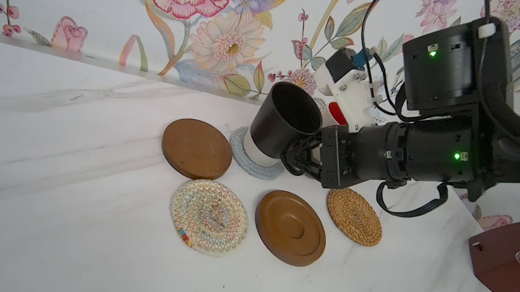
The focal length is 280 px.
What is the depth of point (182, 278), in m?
0.301
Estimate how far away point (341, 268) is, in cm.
39.5
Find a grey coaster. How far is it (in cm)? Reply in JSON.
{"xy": [264, 172], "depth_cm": 44.2}
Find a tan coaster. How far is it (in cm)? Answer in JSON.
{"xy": [354, 217], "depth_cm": 46.3}
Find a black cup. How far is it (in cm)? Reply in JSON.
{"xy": [299, 115], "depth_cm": 42.4}
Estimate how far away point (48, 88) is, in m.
0.385
